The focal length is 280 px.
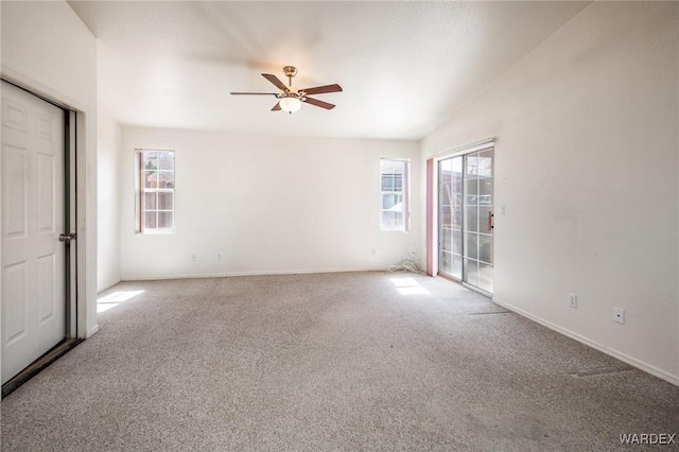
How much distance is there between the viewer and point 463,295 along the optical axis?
155 inches

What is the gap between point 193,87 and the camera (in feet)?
11.2

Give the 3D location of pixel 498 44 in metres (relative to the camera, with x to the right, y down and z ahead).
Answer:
(1.58, -1.81, 2.81)

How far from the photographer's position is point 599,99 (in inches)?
93.0

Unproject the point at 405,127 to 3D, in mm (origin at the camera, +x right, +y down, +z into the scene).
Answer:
(1152, -1705, 4906)

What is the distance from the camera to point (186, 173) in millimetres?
4836

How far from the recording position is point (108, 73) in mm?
3096

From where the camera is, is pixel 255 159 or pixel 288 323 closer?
pixel 288 323

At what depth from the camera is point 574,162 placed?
2592 mm

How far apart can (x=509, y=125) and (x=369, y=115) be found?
1.90m

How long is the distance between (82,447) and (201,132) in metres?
4.56

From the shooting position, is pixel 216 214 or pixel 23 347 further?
pixel 216 214

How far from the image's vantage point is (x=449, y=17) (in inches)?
95.4

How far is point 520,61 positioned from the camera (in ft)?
10.2

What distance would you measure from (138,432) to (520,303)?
3.58m

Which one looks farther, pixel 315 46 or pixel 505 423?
pixel 315 46

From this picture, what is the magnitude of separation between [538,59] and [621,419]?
123 inches

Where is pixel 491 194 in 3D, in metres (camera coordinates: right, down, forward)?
(2.03, -0.42, 3.76)

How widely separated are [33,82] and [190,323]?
7.56ft

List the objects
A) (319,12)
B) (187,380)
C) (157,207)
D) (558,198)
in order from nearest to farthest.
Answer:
1. (187,380)
2. (319,12)
3. (558,198)
4. (157,207)

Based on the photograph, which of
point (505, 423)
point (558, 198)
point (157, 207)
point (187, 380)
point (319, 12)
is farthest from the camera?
point (157, 207)

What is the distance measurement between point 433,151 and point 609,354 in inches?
145

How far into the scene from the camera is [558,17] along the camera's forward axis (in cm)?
251
